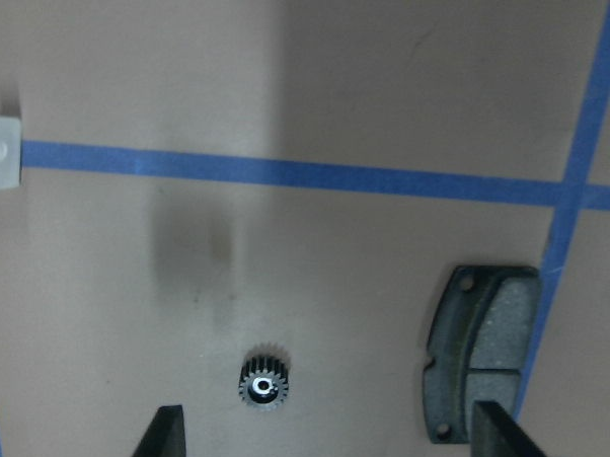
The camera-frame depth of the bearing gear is 20.0 cm.
